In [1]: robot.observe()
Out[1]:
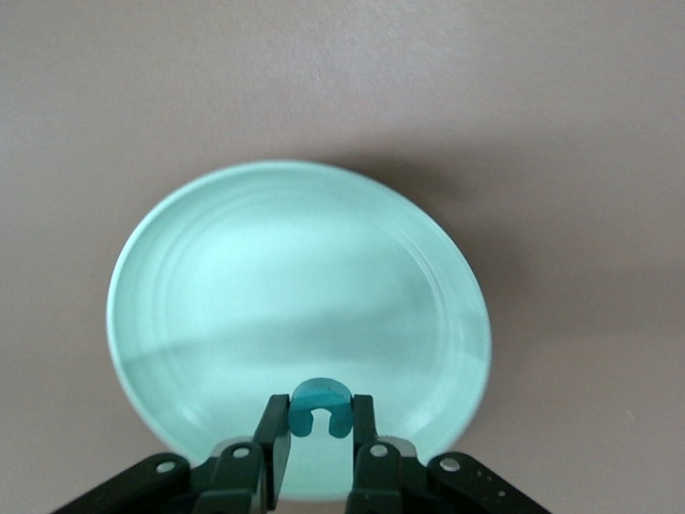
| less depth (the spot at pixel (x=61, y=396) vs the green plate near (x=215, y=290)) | the green plate near (x=215, y=290) |
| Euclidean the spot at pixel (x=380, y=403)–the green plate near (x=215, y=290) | 11.4 centimetres |
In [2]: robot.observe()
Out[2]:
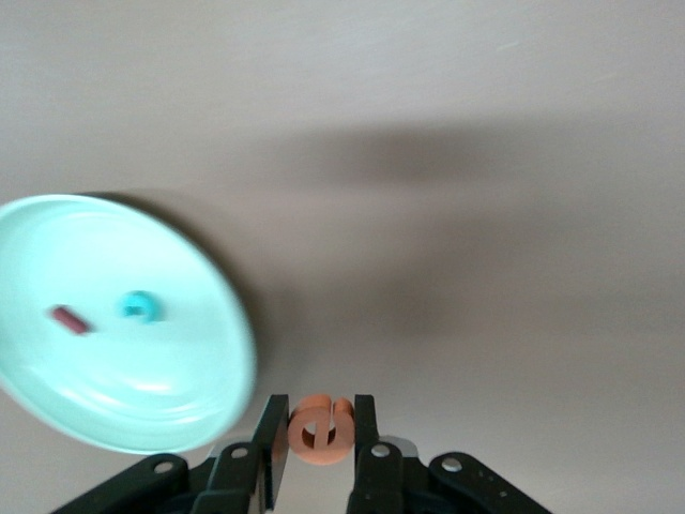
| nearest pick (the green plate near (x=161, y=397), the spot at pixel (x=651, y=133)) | the spot at pixel (x=651, y=133) |
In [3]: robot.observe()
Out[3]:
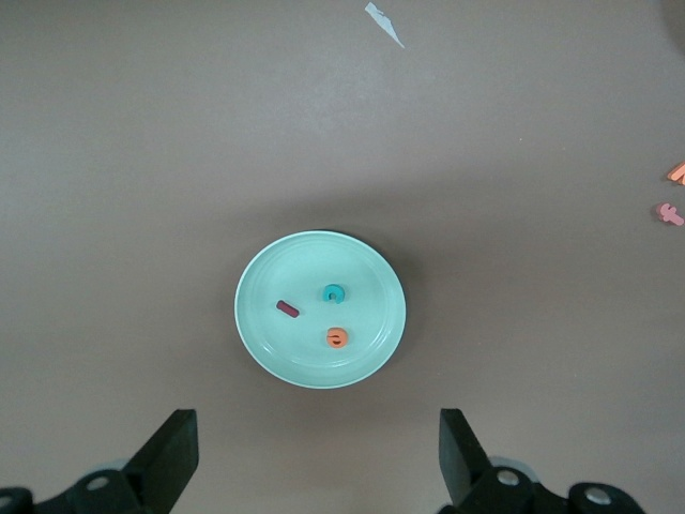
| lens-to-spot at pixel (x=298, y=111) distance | 44.2 centimetres |
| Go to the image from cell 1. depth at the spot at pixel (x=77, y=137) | 21.0 centimetres |
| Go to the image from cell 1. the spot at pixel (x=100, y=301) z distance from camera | 24.2 centimetres |
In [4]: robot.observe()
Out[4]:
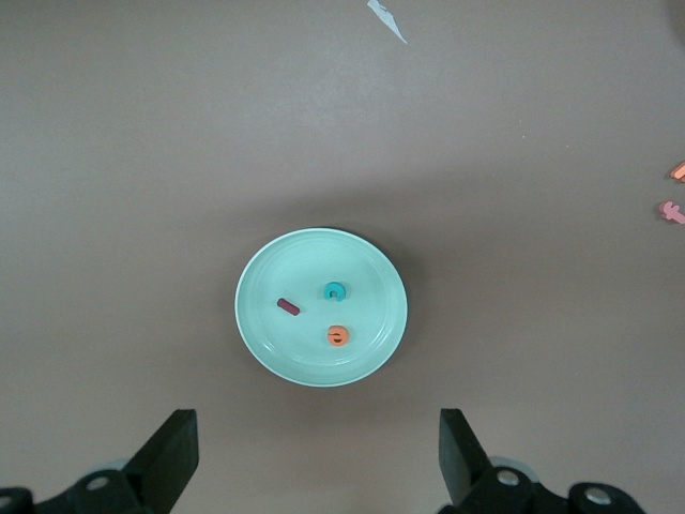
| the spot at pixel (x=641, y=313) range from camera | 49.9 centimetres |
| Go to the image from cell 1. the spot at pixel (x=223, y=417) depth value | 25.1 centimetres |
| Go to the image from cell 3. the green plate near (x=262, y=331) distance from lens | 50.4 centimetres |
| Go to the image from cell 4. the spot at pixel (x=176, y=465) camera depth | 13.1 centimetres |
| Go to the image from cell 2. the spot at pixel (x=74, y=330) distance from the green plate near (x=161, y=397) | 7.8 centimetres |
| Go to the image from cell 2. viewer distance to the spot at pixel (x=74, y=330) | 29.0 centimetres |
